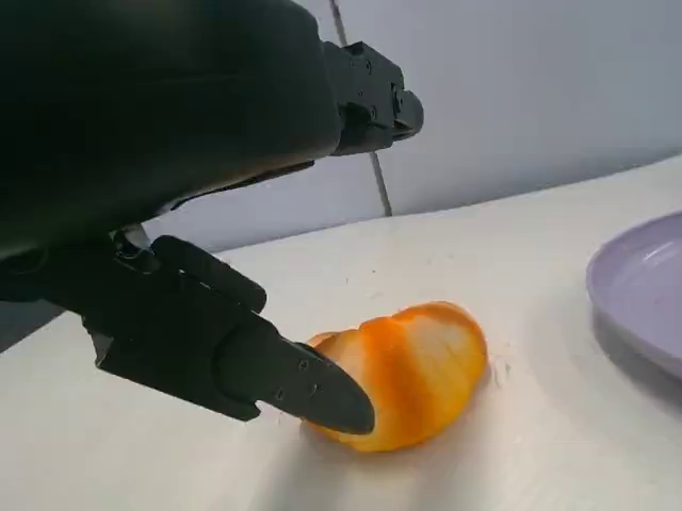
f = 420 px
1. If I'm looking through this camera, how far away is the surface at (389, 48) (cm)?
45.6
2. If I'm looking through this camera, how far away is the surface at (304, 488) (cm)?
20.1
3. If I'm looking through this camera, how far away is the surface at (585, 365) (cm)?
22.7
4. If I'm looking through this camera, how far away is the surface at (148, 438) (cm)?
26.9
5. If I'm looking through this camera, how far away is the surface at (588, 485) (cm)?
16.4
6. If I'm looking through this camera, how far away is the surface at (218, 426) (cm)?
26.2
